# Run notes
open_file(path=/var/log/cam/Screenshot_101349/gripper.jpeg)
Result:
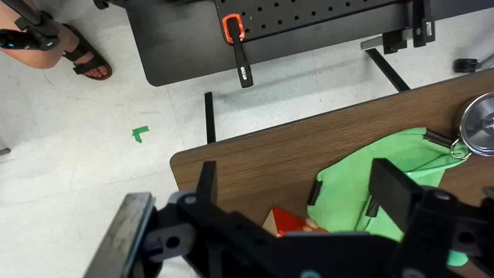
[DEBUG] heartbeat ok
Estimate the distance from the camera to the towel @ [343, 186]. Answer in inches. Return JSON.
{"result_in": 20.3}
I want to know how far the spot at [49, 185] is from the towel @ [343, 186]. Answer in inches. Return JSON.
{"result_in": 55.5}
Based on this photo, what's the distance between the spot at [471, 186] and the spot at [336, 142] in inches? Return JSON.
{"result_in": 10.1}
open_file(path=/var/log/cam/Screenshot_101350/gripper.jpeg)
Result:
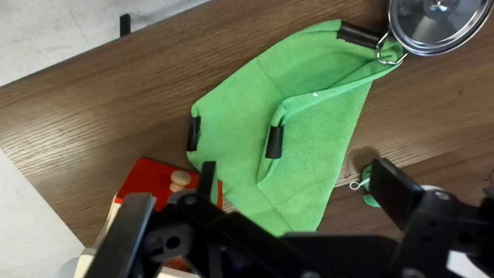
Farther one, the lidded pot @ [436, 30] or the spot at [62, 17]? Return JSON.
{"result": "spot at [62, 17]"}
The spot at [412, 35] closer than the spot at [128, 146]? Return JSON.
{"result": true}
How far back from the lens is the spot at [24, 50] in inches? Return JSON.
{"result_in": 40.4}
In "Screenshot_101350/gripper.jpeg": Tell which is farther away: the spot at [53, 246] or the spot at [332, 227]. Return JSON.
{"result": "spot at [53, 246]"}
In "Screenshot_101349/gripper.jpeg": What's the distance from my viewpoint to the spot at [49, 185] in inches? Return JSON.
{"result_in": 53.4}
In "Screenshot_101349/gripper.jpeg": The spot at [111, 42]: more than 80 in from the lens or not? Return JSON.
{"result": false}
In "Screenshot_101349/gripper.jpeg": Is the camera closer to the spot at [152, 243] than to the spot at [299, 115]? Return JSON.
{"result": true}
